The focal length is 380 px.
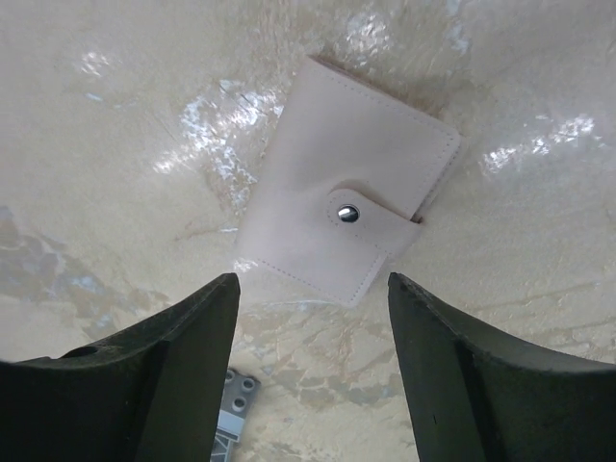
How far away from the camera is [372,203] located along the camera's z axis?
0.167 meters

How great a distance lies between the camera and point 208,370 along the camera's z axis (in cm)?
10.9

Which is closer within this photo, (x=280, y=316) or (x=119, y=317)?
(x=280, y=316)

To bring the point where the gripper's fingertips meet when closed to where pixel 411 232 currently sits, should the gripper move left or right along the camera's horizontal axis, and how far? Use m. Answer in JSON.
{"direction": "right", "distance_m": 0.045}

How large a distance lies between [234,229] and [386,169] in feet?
0.324

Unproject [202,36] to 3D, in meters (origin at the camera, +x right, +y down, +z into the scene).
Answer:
(-0.052, -0.092, 0.171)

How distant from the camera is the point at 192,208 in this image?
218 millimetres

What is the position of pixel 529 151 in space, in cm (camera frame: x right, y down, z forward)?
(9.3, -3.7, 16.3)

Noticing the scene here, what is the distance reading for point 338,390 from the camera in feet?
0.859

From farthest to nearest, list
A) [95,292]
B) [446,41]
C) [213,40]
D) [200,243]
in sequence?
[95,292], [200,243], [213,40], [446,41]

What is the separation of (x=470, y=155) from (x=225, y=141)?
0.118 m

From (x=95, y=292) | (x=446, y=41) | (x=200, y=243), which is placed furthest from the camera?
(x=95, y=292)

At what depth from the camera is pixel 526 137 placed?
160 mm

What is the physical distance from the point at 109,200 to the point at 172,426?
0.186 metres

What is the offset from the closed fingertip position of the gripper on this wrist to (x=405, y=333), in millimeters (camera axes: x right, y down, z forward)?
(31, 14, -26)

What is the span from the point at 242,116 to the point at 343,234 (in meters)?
0.076

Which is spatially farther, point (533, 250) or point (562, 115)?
point (533, 250)

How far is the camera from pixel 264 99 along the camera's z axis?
0.586 ft

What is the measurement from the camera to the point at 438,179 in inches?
6.73

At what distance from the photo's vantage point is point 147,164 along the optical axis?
21.1cm

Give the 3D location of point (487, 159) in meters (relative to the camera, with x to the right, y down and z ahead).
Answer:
(0.077, -0.035, 0.168)

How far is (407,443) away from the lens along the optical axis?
27.2 cm

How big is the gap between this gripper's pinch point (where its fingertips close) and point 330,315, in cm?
8.8

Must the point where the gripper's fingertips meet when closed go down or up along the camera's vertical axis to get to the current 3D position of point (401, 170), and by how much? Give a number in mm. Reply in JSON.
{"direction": "up", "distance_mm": 46}

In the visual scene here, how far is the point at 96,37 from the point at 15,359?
0.313 metres

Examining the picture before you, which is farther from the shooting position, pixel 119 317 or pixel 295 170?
pixel 119 317

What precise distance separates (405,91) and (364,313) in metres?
0.125
